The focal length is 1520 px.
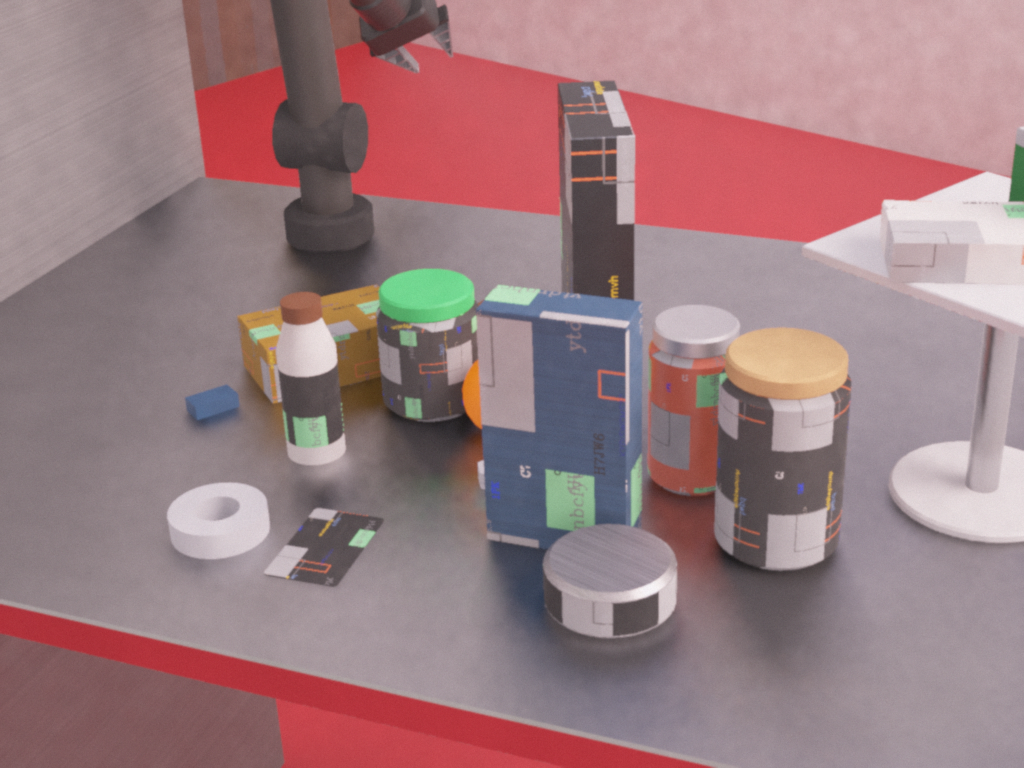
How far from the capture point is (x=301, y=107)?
1.462 m

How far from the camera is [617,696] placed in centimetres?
90.1

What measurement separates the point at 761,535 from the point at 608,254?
0.302 meters

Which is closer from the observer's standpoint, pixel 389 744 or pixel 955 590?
pixel 955 590

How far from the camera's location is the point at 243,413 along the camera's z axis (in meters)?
1.228

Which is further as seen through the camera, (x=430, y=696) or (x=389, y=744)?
(x=389, y=744)

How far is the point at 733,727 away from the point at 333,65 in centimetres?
82.3

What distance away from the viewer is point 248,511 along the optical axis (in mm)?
1061

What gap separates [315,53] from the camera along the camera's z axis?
143.1 centimetres

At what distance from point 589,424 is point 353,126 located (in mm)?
612

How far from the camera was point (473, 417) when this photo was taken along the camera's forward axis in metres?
1.162

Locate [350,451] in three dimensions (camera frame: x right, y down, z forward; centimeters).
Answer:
(-12.4, 5.2, 116.8)

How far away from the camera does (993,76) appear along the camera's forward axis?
4.046 m

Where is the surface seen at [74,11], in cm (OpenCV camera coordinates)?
(-42.7, -36.3, 148.4)

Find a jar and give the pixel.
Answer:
[686, 396]

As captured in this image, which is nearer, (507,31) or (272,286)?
(272,286)

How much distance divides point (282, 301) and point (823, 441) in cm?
40.6

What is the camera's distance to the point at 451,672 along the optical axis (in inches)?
36.45

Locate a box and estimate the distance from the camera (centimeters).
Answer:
(596,190), 117.5 centimeters
